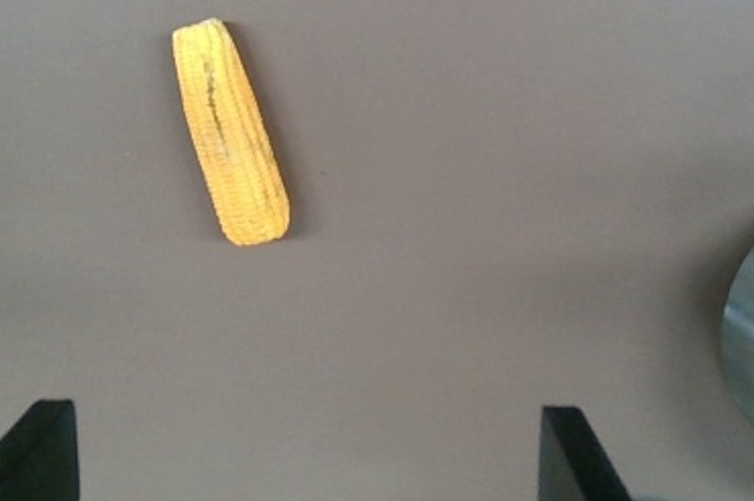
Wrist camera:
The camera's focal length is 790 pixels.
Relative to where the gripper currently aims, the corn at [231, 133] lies 7 centimeters to the left and 2 centimeters up.
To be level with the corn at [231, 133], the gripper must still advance 36 centimeters.
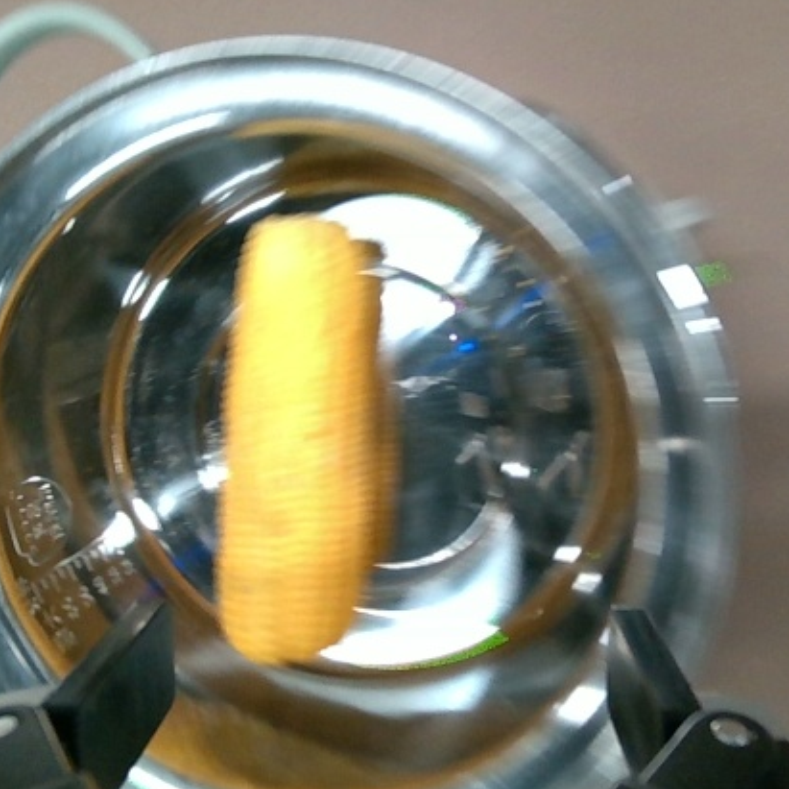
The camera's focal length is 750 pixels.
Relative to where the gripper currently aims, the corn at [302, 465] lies 3 centimeters to the left and 2 centimeters up.
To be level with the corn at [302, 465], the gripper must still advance 5 centimeters.
